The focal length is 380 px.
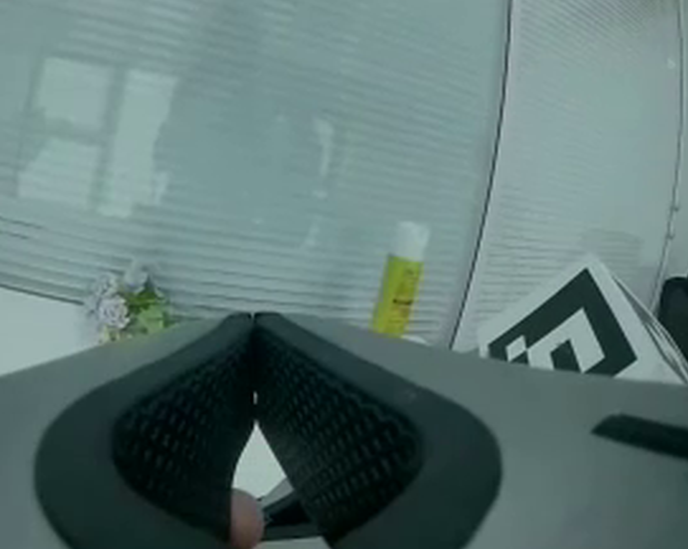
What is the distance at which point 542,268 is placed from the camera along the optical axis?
3.370ft

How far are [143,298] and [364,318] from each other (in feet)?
1.398

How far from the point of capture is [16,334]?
39.2 cm

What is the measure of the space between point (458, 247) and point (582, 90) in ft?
1.938

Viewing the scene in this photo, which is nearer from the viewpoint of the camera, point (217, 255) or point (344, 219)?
point (217, 255)

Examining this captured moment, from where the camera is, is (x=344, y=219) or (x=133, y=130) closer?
(x=133, y=130)

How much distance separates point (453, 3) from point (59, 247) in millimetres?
878

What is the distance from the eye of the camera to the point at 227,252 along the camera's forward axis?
624mm

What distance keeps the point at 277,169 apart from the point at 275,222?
3.60 inches

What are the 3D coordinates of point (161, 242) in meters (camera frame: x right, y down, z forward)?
(-0.286, -0.038, 0.569)

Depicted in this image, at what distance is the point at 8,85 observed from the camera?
375 mm

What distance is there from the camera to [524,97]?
82.8 cm

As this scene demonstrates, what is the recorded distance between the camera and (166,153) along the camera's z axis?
52.4 centimetres

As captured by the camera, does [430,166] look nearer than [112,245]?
No

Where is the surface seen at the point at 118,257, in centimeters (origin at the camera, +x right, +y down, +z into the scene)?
(-34.9, -0.8, 54.5)

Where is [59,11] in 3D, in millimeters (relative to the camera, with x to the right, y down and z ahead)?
(-417, -369, 368)

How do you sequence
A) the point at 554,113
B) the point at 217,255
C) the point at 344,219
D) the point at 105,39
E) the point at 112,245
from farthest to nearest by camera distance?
the point at 554,113 → the point at 344,219 → the point at 217,255 → the point at 112,245 → the point at 105,39

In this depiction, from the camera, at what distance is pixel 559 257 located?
1058 mm

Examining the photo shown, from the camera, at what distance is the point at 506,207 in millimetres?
888

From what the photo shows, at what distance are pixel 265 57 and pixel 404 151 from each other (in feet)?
1.049

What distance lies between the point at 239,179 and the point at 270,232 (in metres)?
0.107

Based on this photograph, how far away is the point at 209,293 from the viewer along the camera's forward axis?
633 millimetres

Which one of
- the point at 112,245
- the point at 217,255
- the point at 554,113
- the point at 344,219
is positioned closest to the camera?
the point at 112,245
